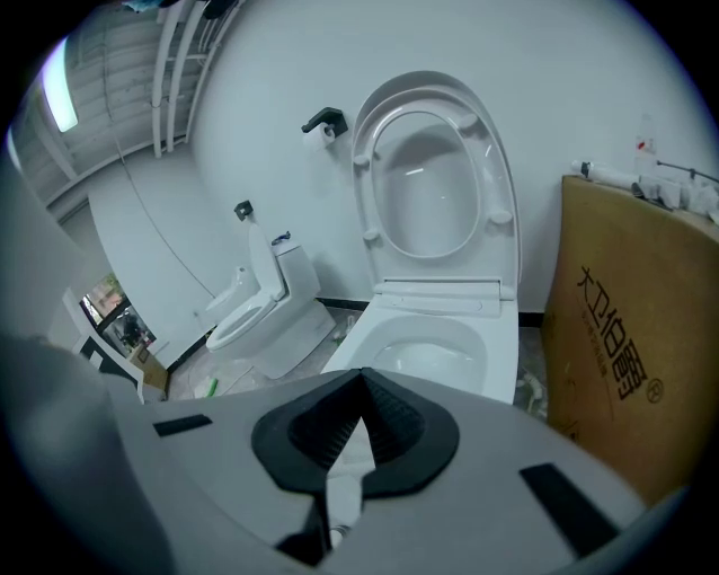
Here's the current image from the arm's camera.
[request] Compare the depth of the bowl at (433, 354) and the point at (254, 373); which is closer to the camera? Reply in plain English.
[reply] Comparing the bowl at (433, 354) and the point at (254, 373), the smaller distance from the camera belongs to the bowl at (433, 354).
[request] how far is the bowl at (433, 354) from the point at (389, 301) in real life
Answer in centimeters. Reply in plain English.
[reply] The distance of the point at (389, 301) from the bowl at (433, 354) is about 19.6 centimeters.
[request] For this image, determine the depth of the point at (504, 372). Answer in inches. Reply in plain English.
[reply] The z-distance from the camera to the point at (504, 372) is 8.0 inches.
